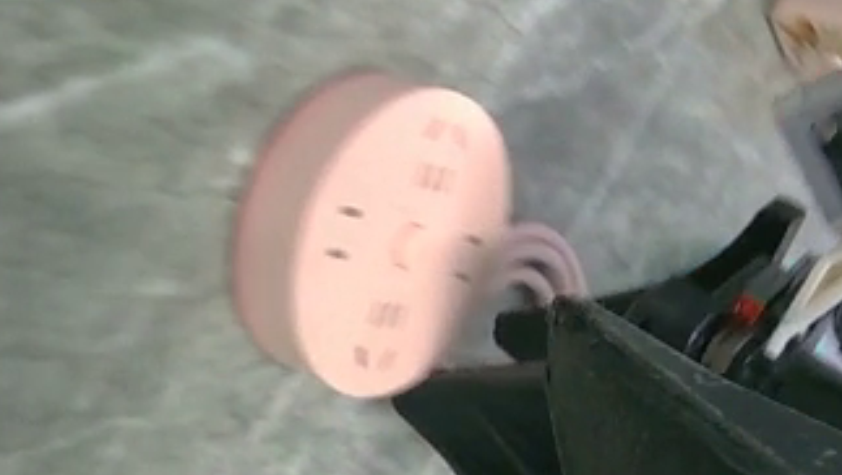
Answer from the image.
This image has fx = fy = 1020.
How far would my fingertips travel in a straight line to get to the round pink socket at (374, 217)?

15.9 centimeters

